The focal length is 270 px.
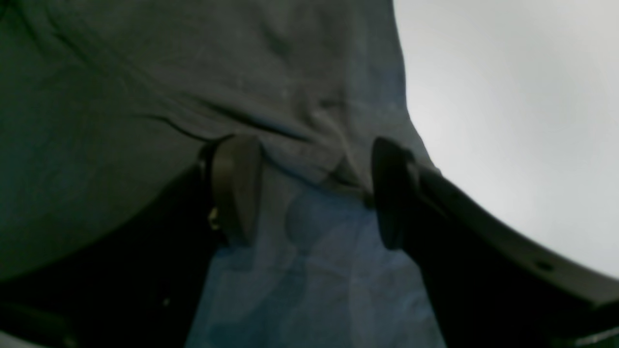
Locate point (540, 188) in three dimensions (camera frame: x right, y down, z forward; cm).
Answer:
(13.0, 0.8, 14.9)

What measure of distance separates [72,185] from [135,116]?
1.33 inches

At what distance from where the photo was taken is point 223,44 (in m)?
0.11

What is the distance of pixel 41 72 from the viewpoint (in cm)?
9.7

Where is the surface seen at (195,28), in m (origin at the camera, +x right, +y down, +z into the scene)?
(-0.047, -0.060, 0.108)

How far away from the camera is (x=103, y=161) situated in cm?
10.0

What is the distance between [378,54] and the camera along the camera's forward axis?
12.0cm

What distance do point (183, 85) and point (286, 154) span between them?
50 millimetres

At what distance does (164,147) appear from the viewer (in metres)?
0.10

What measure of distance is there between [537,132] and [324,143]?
13.3 cm

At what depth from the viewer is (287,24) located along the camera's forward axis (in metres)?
0.12

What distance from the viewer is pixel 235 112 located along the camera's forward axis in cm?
10.9

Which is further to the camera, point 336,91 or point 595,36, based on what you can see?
point 595,36

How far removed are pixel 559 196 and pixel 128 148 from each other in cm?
22.1

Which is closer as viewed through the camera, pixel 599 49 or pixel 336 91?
pixel 336 91

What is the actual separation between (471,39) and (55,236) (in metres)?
0.22

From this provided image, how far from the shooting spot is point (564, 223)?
5.92 inches

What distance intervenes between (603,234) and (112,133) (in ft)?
0.87

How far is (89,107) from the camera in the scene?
0.328 feet

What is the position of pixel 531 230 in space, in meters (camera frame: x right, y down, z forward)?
(0.121, 0.031, 0.144)
